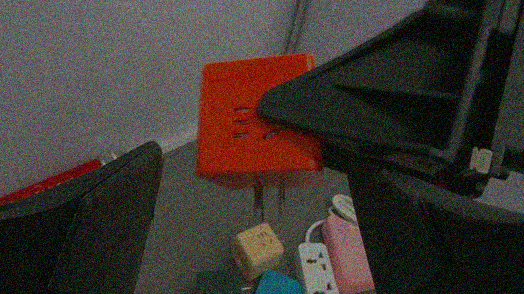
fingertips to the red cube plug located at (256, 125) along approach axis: 1.0 centimetres.
